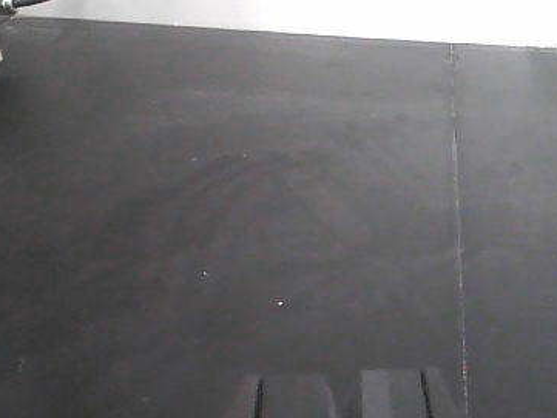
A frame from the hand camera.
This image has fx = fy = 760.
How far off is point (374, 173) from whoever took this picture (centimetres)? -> About 51.2 centimeters.
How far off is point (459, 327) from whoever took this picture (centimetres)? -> About 36.8 centimeters.
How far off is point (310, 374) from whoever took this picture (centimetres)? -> About 34.2 centimeters.
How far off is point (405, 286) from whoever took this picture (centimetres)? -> About 39.8 centimeters.
